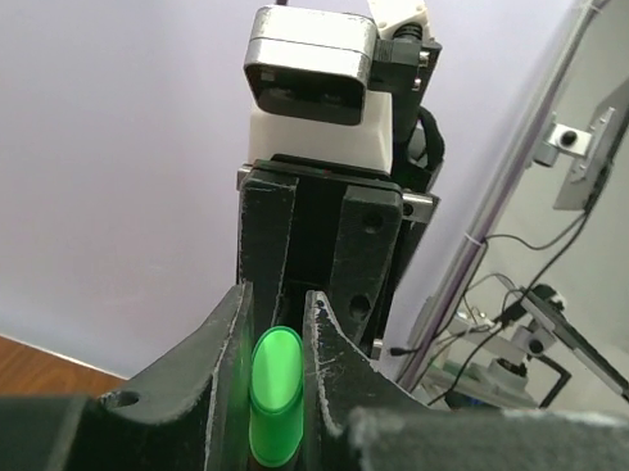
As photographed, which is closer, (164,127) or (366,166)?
(366,166)

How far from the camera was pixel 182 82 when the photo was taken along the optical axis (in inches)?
29.38

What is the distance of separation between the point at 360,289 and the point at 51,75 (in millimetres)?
722

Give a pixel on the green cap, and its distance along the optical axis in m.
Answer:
(274, 384), 0.131 m

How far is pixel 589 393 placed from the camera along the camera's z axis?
2.577 m

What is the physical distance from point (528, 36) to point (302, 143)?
73.0 centimetres

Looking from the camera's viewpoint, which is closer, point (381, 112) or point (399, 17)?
point (399, 17)

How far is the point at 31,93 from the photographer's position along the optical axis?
0.729 meters

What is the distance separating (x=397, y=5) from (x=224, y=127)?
2.061 feet

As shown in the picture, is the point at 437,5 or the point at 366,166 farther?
the point at 437,5

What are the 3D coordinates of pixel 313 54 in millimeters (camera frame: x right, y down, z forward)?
(0, -59, 160)

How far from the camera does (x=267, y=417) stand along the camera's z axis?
0.131 metres

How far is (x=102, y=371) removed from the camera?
783mm

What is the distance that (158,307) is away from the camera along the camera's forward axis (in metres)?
0.826

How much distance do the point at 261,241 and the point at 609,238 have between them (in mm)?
2790

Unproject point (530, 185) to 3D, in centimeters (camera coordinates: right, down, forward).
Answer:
(100.0, -23.3, 231.4)

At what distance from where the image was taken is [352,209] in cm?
18.3

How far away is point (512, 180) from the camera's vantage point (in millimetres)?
809
